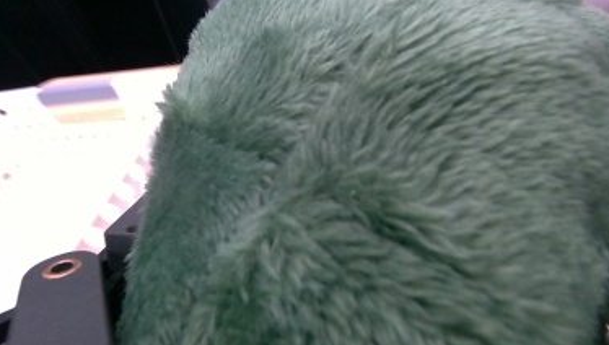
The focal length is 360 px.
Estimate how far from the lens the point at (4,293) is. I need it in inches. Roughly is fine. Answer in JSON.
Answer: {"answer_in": 10}
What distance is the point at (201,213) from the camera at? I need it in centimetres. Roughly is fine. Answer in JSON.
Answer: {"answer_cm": 6}
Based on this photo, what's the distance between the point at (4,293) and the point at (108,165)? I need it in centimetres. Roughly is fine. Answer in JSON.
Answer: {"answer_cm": 12}
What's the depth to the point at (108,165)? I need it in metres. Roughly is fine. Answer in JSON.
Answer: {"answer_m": 0.32}
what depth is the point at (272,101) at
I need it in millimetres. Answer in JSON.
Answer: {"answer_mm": 62}
